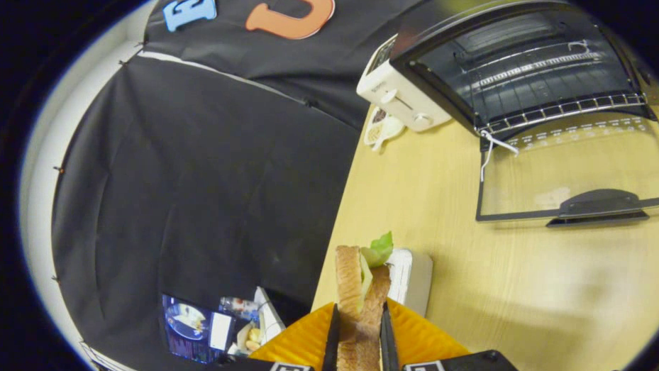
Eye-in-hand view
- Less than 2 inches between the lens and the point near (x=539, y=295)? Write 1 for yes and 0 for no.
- 0
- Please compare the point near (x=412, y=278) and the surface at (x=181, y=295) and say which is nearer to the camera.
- The point near (x=412, y=278) is closer.
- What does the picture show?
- A gripper with orange-yellow fingers holds a sandwich over a light wooden surface, near an open toaster oven.
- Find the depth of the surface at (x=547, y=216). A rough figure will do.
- Looks like 6 inches.
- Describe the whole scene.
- A wide-angle view shows a gripper holding a sandwich with something green in it, above a light wooden surface. A toaster oven with its glass door open is at the upper right, with a pale appliance beside it. Black fabric covers the area to the left, with a blue letter and an orange letter at the top and a few items at the bottom.
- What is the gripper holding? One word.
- Sandwich
